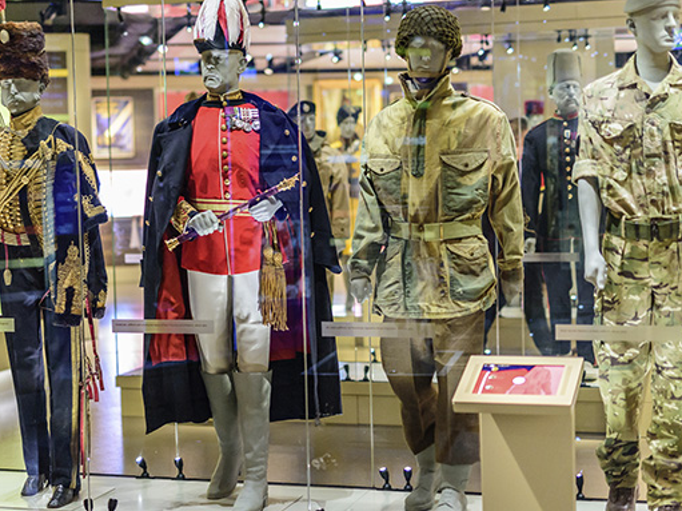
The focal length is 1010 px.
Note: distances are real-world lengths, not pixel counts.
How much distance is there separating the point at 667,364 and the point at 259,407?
1388 millimetres

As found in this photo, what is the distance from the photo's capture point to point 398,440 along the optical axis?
3551 millimetres

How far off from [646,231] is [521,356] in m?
0.57

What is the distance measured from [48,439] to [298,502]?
1.00 meters

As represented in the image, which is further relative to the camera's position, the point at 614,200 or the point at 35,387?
the point at 35,387

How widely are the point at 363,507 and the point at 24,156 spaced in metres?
1.79

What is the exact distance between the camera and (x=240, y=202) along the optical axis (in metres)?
3.58

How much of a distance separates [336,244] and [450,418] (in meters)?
0.71

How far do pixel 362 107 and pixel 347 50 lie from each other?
231 mm

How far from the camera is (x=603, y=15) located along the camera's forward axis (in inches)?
130

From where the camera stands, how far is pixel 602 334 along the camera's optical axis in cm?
328

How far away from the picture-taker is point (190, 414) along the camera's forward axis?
3.75 meters

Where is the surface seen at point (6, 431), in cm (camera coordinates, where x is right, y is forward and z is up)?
(-133, 395, -70)

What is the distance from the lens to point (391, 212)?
3.42 m

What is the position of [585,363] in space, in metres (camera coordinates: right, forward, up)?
(0.79, 3.34, -0.35)

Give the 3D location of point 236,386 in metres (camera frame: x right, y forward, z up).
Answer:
(-0.38, 3.64, -0.47)

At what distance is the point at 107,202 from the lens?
3.74 meters

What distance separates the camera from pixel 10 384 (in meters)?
3.87

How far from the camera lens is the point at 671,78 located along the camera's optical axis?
125 inches
